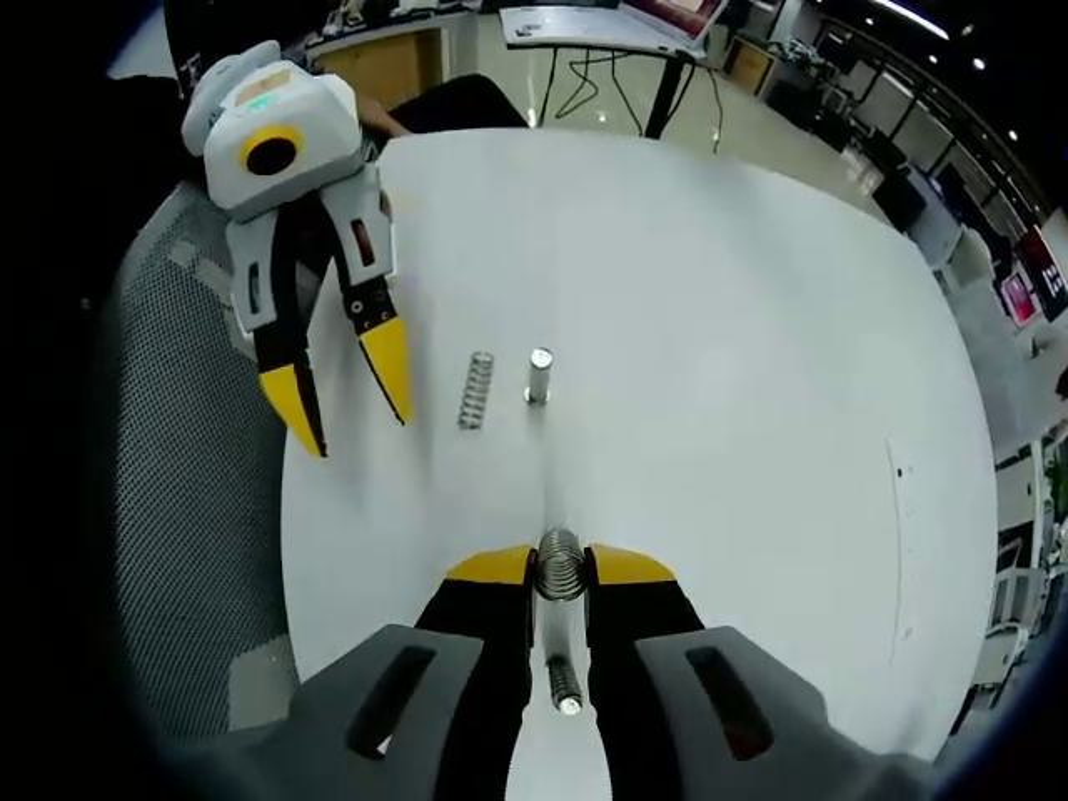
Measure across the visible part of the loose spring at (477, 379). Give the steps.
Physical size ~ 5.4 cm
Opposite edges: (468, 429), (483, 352)
Apparent size = sqrt((483 - 468)**2 + (429 - 352)**2) = 78 px
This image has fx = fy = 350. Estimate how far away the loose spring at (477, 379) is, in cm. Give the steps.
Depth = focal length * physical size / apparent size = 350 * 5.4 / 78 = 24.2 cm
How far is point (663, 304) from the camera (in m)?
0.276
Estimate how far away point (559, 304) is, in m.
0.267
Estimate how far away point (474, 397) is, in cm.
23.1
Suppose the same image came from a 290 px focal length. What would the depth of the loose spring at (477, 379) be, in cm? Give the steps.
Depth = focal length * physical size / apparent size = 290 * 5.4 / 78 = 20.1 cm
